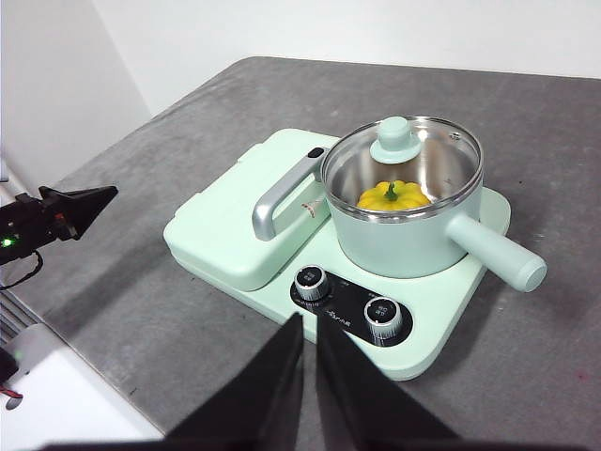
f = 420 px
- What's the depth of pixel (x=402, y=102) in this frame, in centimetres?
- 77.5 centimetres
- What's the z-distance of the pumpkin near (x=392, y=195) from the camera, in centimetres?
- 43.6 centimetres
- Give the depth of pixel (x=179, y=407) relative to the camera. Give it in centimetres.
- 44.4 centimetres
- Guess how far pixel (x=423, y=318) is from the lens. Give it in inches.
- 15.3 inches
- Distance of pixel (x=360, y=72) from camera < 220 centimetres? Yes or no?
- yes
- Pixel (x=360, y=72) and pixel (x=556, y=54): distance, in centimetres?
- 36.3 centimetres
